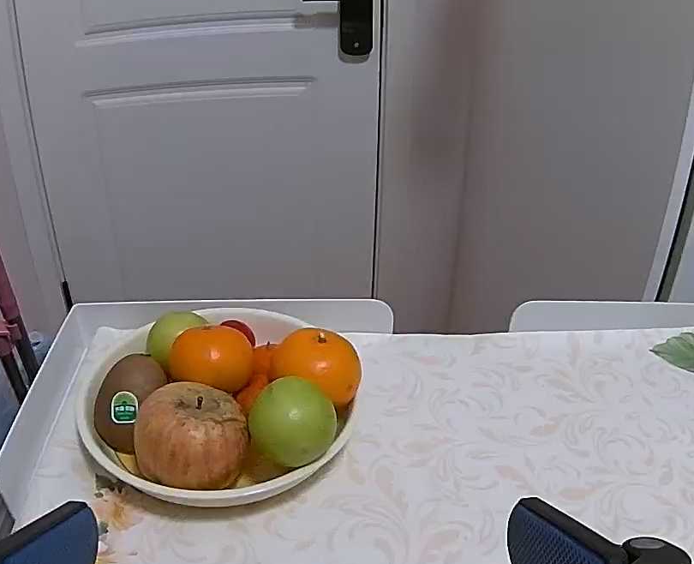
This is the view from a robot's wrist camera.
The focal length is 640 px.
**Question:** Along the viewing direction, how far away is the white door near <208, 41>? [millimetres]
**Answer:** 1216

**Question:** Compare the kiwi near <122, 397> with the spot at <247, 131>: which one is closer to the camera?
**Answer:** kiwi near <122, 397>

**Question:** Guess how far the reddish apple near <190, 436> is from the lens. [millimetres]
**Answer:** 343

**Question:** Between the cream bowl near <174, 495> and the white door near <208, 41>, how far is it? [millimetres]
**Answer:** 1081

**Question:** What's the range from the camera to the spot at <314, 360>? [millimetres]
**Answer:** 404

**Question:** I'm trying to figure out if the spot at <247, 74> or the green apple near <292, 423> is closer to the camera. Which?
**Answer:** green apple near <292, 423>

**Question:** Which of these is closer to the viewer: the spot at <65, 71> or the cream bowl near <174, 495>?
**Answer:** cream bowl near <174, 495>

